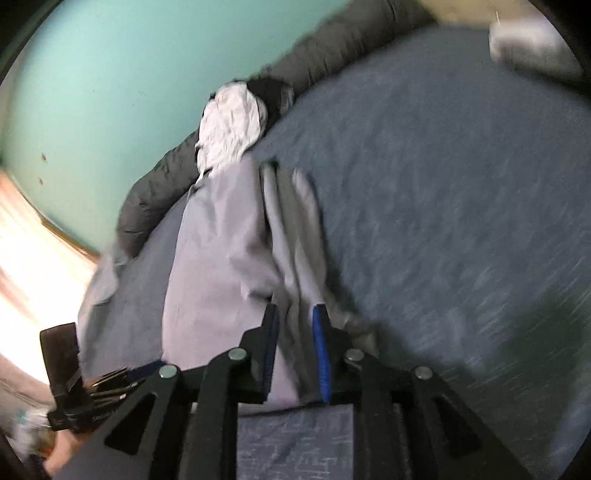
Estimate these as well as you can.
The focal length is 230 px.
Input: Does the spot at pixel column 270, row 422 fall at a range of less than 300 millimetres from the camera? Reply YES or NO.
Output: YES
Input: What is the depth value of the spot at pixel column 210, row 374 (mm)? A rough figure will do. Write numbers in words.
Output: Sixty-five millimetres
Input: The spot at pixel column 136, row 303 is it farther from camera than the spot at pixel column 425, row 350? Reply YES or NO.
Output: YES
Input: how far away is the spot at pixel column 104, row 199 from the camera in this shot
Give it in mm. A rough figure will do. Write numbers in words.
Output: One thousand ninety-seven millimetres
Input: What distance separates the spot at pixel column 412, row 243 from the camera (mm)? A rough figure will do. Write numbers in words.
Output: One hundred forty-eight millimetres
